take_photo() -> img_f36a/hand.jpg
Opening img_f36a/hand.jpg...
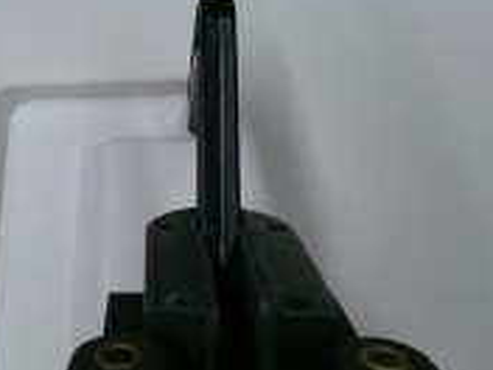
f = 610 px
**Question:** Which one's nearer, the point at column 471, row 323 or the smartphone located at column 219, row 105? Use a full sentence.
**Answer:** From the camera's viewpoint, the closer of the point at column 471, row 323 and the smartphone located at column 219, row 105 is the smartphone located at column 219, row 105.

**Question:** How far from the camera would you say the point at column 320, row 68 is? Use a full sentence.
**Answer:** The distance between the lens and the point at column 320, row 68 is 176 millimetres.

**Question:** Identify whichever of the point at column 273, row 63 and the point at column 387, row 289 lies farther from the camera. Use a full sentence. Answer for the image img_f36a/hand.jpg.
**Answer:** Between the point at column 273, row 63 and the point at column 387, row 289, the object deeper in the scene is the point at column 273, row 63.

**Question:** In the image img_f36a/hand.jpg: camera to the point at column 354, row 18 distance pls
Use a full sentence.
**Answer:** The z-distance from the camera to the point at column 354, row 18 is 181 millimetres.

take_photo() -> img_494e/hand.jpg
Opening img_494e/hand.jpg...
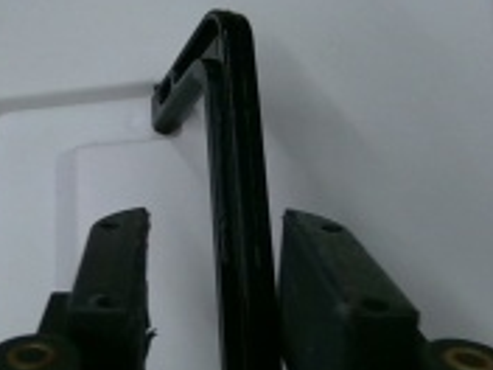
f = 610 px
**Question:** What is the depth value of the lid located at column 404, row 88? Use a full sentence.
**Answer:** Seen from the camera, the lid located at column 404, row 88 lies at a depth of 160 millimetres.

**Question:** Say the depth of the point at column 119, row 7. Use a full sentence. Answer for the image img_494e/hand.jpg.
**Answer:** The point at column 119, row 7 has a depth from the camera of 166 millimetres.

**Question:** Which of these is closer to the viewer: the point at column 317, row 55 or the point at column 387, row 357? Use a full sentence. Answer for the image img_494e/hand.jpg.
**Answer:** In the depth comparison of the point at column 317, row 55 and the point at column 387, row 357, the closer one is the point at column 387, row 357.

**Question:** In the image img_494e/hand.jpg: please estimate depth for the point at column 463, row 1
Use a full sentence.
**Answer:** As far as I can tell, the point at column 463, row 1 is 165 millimetres from the camera.

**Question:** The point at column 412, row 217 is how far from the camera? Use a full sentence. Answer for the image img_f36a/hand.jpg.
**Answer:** The scene depth at the point at column 412, row 217 is 160 millimetres.

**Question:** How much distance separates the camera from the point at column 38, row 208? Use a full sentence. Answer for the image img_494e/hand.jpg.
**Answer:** The point at column 38, row 208 has a depth from the camera of 154 millimetres.

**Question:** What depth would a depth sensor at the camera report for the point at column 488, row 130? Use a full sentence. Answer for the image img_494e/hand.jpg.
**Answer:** The camera's distance to the point at column 488, row 130 comes out to 157 millimetres.

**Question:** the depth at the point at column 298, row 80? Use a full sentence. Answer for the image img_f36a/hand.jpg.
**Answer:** The camera sees the point at column 298, row 80 at a depth of 175 millimetres.

